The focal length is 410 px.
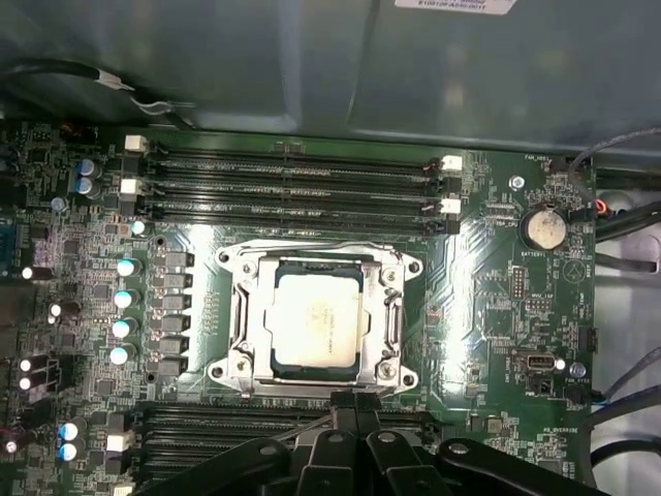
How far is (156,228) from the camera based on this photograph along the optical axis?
0.203 m

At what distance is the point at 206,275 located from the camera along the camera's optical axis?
0.203 meters

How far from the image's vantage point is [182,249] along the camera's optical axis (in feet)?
0.665

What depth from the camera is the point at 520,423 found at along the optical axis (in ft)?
0.682

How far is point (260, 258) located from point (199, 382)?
6.8 cm

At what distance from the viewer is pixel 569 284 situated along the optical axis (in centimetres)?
21.2

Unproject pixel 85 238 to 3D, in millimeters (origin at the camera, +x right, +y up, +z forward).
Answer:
(-122, 7, 201)

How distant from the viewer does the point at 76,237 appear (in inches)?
7.91

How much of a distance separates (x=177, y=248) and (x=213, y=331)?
1.76 inches

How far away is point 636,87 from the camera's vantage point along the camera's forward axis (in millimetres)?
145

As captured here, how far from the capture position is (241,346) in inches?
7.78

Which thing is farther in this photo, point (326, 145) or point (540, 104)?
point (326, 145)

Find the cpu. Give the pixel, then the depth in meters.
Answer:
(314, 322), 0.196 meters

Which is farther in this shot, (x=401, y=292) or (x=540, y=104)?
(x=401, y=292)

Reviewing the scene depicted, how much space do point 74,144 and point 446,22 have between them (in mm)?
185

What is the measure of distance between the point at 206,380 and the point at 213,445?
0.099ft

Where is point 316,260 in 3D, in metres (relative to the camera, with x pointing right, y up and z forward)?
(-0.007, -0.004, 0.201)

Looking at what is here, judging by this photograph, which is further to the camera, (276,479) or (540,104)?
(540,104)
